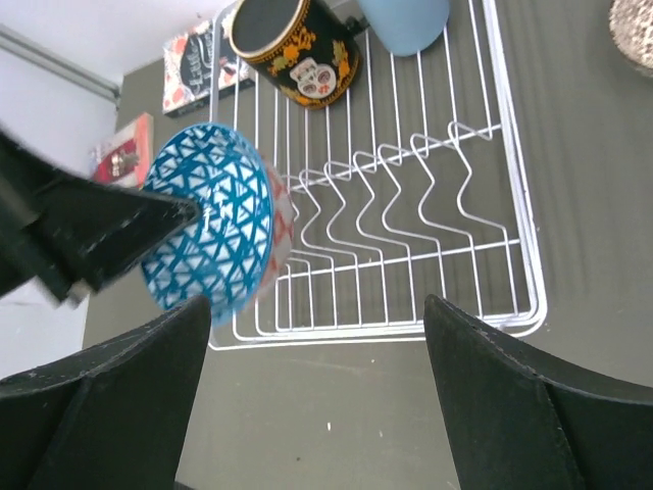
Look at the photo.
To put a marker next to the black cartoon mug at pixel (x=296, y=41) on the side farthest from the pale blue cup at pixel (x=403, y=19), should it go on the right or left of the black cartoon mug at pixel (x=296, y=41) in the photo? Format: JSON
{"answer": "left"}
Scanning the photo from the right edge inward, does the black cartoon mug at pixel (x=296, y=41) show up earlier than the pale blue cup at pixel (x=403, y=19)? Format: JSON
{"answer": "no"}
